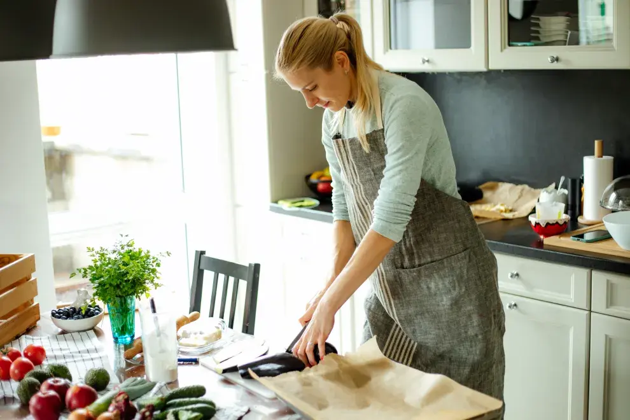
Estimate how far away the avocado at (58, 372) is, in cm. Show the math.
Opposite edges: (45, 368), (71, 374)
Real size ~ 6.0 cm
Apparent size = sqrt((71 - 45)**2 + (374 - 368)**2) = 27 px
Focal length ~ 730 px
Distance = focal length * real size / apparent size = 730 * 6.0 / 27 = 162.2 cm
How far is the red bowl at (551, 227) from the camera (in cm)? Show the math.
Opposite edges: (528, 218), (570, 218)
Real size ~ 14.0 cm
Apparent size = 570 - 528 = 42 px
Distance = focal length * real size / apparent size = 730 * 14.0 / 42 = 243.3 cm
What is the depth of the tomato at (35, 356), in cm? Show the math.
Opposite edges: (23, 354), (46, 354)
Real size ~ 5.7 cm
Apparent size = 46 - 23 = 23 px
Distance = focal length * real size / apparent size = 730 * 5.7 / 23 = 180.9 cm
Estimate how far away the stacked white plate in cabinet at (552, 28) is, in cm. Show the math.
Opposite edges: (530, 29), (568, 30)
Real size ~ 13.0 cm
Apparent size = sqrt((568 - 530)**2 + (30 - 29)**2) = 38 px
Distance = focal length * real size / apparent size = 730 * 13.0 / 38 = 249.7 cm
